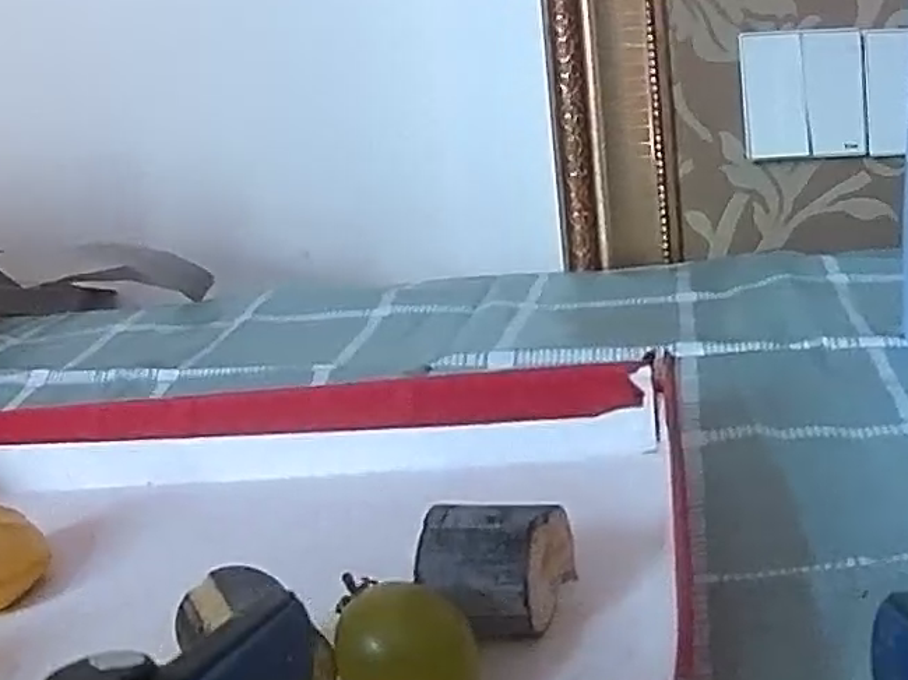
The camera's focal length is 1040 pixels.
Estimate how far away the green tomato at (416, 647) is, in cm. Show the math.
True size ≈ 3.4 cm
Endpoints: (335, 650), (476, 645)
Size in pixels = √((476 − 335)² + (650 − 645)²) = 141 px
Depth = focal length × true size / size in pixels = 1040 × 3.4 / 141 = 25.1 cm
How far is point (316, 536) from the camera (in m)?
0.339
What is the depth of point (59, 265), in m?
0.738
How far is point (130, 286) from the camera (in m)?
0.775
